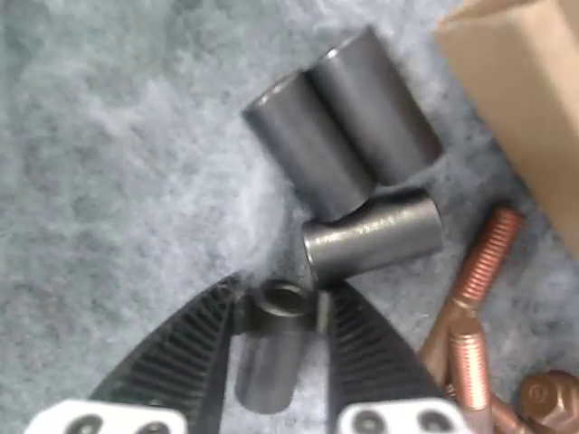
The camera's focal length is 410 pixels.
[request] What distance separates the sleeves located at (312, 154) from the bolts located at (479, 262) (cm)?
[reply] 5.9cm.
[request] What distance separates the spot at pixel (514, 133) from the sleeve located at (272, 363) (cm)?
[reply] 8.9cm.
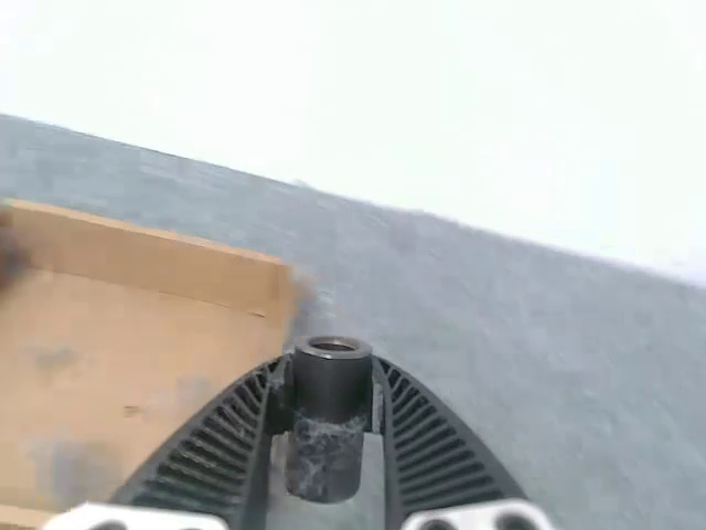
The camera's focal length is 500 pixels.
[request] What distance separates the black sleeve located at (327, 420) from the spot at pixel (609, 395) (cm)?
[reply] 27.2cm.
[request] What distance separates the spot at pixel (669, 23) from the spot at pixel (56, 99) (cm)?
[reply] 43.9cm.
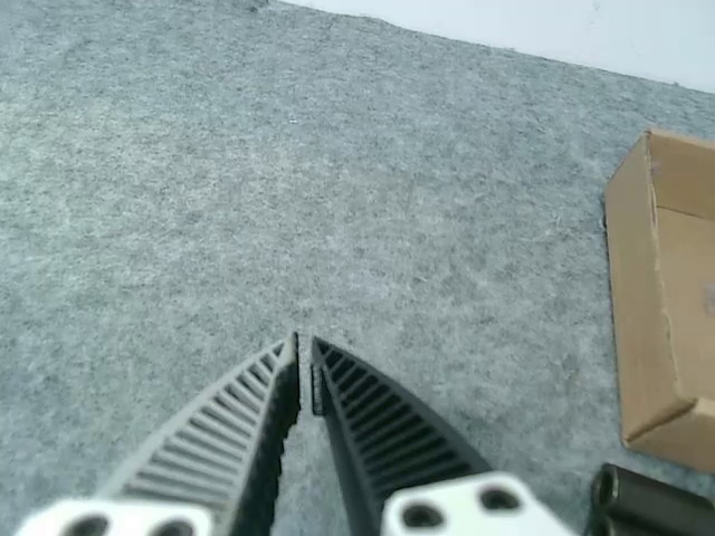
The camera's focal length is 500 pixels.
[request] What distance separates the spot at pixel (355, 316) from the spot at pixel (34, 126) (cm)?
[reply] 22.6cm.
[request] What distance separates the spot at pixel (704, 38) from the spot at pixel (573, 114) (cm)?
[reply] 14.9cm.
